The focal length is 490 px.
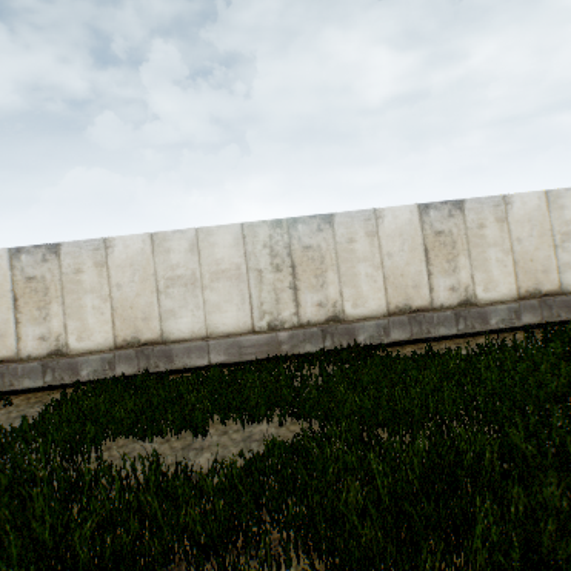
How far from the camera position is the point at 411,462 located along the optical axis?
6.27 metres

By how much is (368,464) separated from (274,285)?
7.34 meters

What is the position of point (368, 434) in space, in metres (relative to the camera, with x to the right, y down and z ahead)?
(1.24, 2.19, 7.92)

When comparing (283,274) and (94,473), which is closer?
(94,473)

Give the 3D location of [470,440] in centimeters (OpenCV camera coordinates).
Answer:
(240, 197, 689)

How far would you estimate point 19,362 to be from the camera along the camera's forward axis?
1295 centimetres

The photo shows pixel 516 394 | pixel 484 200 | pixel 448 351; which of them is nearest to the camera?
pixel 516 394

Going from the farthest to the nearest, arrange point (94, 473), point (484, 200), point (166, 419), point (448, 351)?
point (484, 200)
point (448, 351)
point (166, 419)
point (94, 473)

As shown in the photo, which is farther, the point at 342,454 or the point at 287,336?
the point at 287,336

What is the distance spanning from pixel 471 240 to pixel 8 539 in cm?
1216

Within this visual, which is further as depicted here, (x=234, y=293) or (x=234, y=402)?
(x=234, y=293)

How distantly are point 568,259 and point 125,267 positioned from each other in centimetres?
1220

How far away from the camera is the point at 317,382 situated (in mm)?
10720

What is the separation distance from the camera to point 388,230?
533 inches

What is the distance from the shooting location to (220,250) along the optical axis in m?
13.2

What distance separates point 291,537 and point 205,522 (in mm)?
966

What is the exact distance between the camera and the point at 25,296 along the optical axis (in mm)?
12823

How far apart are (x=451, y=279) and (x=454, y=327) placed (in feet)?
4.23

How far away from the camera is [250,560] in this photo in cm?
552

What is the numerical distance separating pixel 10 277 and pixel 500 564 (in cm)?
1233

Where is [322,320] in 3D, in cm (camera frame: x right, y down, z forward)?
(97, 88, 1358)

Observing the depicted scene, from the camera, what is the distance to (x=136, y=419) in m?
9.77

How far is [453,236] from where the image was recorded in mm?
13718
